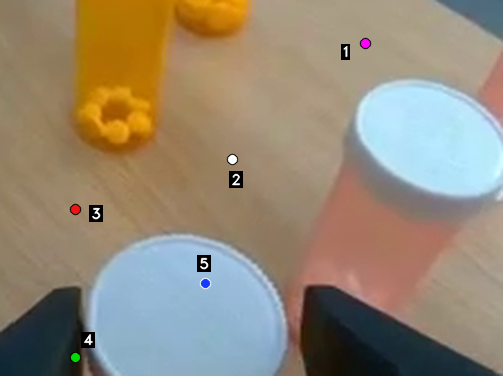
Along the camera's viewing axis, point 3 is 17.6 cm out.
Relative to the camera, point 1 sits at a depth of 24.2 cm.
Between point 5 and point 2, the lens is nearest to point 5.
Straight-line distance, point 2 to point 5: 9.4 cm.
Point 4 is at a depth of 8.8 cm.
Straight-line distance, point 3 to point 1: 11.5 cm.
